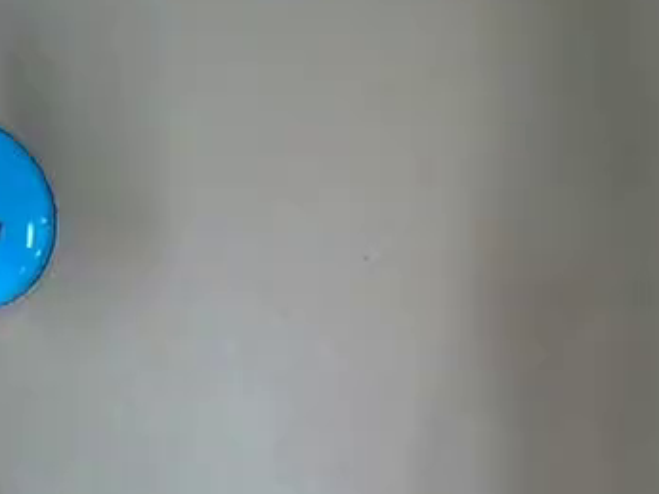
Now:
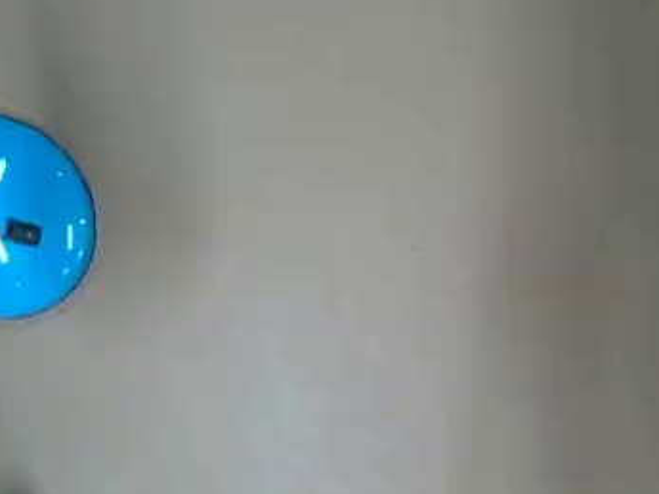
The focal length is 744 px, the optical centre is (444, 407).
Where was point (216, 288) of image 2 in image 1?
[173, 288]
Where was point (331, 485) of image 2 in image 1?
[281, 482]
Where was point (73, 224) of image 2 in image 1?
[34, 222]
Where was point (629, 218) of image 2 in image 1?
[570, 231]
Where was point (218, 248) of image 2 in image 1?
[176, 249]
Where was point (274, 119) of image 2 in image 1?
[233, 127]
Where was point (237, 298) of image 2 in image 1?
[193, 298]
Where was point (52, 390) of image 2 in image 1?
[7, 383]
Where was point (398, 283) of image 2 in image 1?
[349, 287]
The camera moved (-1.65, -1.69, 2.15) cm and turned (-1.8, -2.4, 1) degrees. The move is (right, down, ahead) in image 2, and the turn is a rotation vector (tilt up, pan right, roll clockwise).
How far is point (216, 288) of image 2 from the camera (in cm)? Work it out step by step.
Match in image 1: (173, 288)
Lens distortion: small
Without the rotation = (173, 288) rotated by (1.8, 2.4, -1) degrees = (204, 270)
Disparity in y = 270 - 288 = -18 px
Pixels from centre = 270 - 407 = -137 px
Depth = (focal length · move down - pixels from centre · move ahead) / disparity = (744 · (-1.69) - (-137) · 2.15) / (-18) = (-1257.36 - (-294.55)) / (-18) = -962.81 / (-18) = 53.5 cm
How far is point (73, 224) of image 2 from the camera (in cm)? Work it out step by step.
Match in image 1: (34, 222)
Lens distortion: small
Without the rotation = (34, 222) rotated by (1.8, 2.4, -1) degrees = (67, 208)
Disparity in y = 208 - 224 = -16 px
Pixels from centre = 208 - 407 = -199 px
Depth = (focal length · move down - pixels from centre · move ahead) / disparity = (744 · (-1.69) - (-199) · 2.15) / (-16) = (-1257.36 - (-427.85)) / (-16) = -829.51 / (-16) = 51.8 cm
